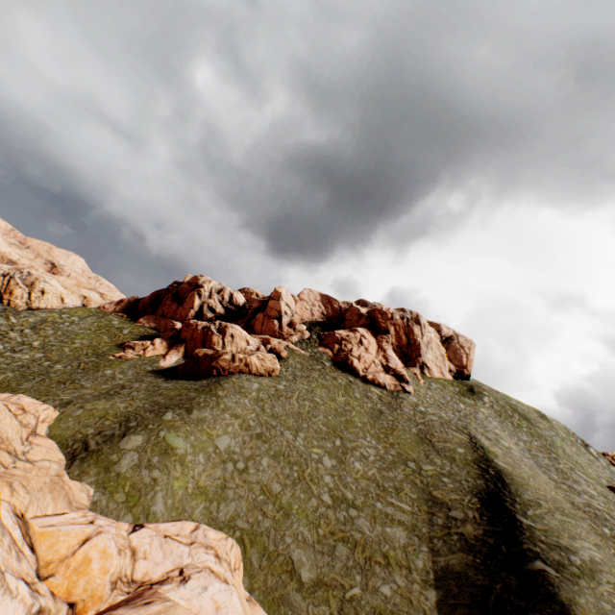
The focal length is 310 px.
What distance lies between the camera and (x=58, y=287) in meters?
48.7

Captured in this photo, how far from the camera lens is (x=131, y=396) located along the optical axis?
2645 cm

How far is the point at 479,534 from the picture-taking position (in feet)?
66.3

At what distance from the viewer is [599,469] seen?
49000 mm

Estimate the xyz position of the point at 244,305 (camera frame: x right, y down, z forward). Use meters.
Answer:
(-12.32, -0.47, 60.19)

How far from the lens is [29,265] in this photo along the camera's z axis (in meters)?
52.2

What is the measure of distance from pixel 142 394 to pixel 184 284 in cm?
3091

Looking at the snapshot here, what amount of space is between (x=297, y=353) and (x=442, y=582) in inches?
1199

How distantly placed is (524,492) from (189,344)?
38.8 m

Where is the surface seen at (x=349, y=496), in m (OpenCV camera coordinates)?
(3.15, 14.24, 23.19)

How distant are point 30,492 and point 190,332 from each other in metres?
32.4

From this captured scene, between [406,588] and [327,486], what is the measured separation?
25.8ft

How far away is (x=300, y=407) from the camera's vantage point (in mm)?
32062

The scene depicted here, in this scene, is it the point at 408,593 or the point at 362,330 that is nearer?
the point at 408,593

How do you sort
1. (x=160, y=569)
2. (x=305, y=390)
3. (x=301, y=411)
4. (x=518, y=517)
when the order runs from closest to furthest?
(x=160, y=569) < (x=518, y=517) < (x=301, y=411) < (x=305, y=390)

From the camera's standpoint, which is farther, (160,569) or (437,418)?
(437,418)

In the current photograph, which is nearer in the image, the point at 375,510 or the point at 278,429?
the point at 375,510

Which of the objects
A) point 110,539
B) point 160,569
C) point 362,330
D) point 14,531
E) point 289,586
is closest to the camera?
point 14,531

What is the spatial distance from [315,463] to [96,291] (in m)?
55.1

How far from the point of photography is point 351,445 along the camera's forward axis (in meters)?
29.4

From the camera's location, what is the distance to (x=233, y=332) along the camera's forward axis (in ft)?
144

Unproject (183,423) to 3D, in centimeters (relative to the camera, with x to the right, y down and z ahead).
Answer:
(-953, 887, 2355)

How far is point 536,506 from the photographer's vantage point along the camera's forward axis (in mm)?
22703
